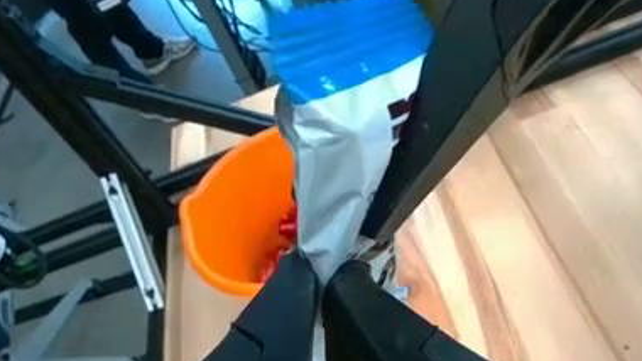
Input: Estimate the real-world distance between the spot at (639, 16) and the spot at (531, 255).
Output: roughly 30.9 centimetres
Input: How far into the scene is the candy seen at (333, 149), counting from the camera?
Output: roughly 8.3 centimetres
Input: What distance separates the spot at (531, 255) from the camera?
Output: roughly 47.6 centimetres
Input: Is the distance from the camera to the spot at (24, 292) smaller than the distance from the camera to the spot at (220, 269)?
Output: no
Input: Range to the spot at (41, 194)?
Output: roughly 234.3 centimetres
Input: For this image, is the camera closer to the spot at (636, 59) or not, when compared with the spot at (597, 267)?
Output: no
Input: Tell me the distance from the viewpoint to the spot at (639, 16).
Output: roughly 60.2 centimetres
